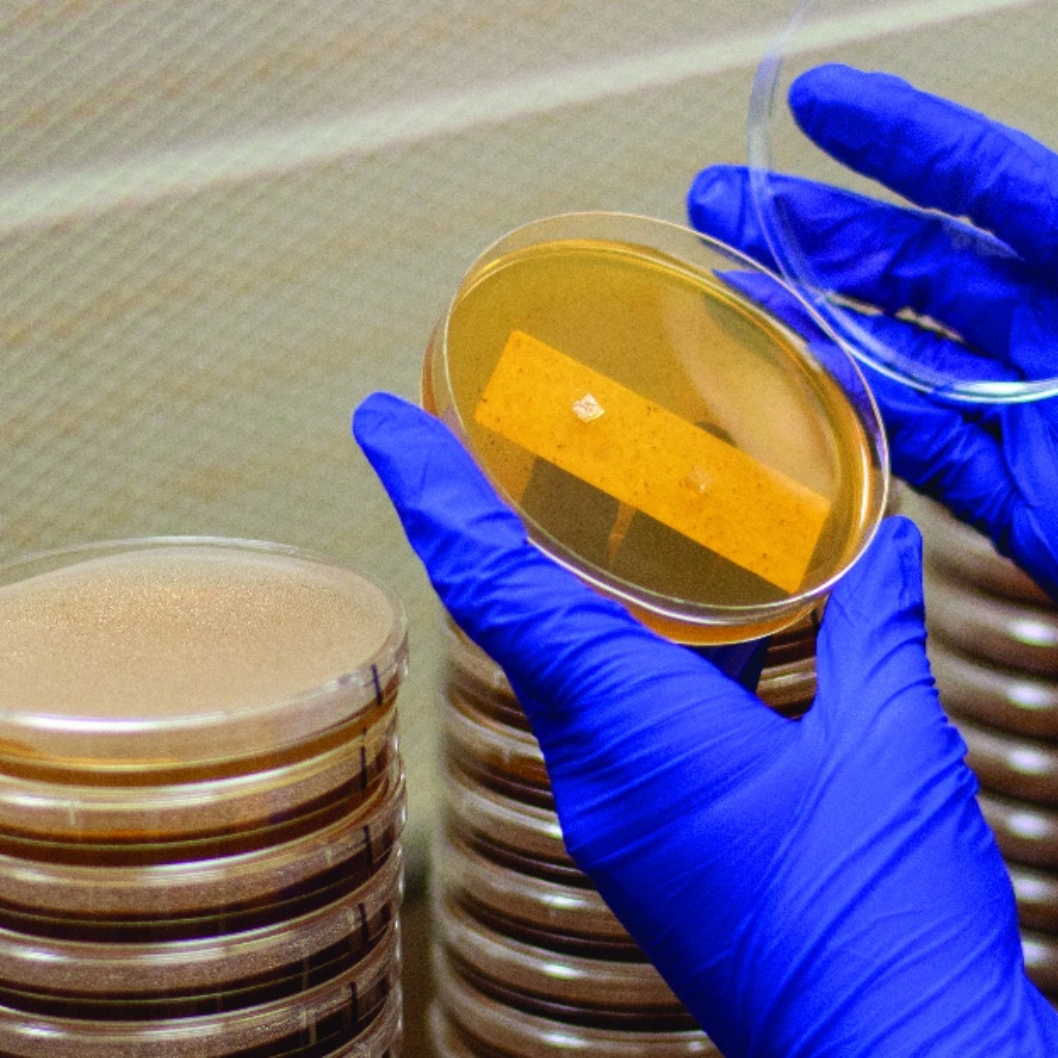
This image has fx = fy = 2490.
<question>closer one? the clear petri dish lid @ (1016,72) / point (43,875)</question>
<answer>point (43,875)</answer>
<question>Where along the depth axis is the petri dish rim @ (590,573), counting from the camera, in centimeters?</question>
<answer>around 43.6 cm</answer>
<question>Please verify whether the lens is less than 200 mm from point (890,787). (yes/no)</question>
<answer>no</answer>
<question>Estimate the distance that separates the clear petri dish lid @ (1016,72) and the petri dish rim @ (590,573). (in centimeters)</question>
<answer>around 13.7 cm</answer>
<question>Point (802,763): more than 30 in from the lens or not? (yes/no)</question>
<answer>no</answer>
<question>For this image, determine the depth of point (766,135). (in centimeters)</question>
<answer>around 48.4 cm</answer>
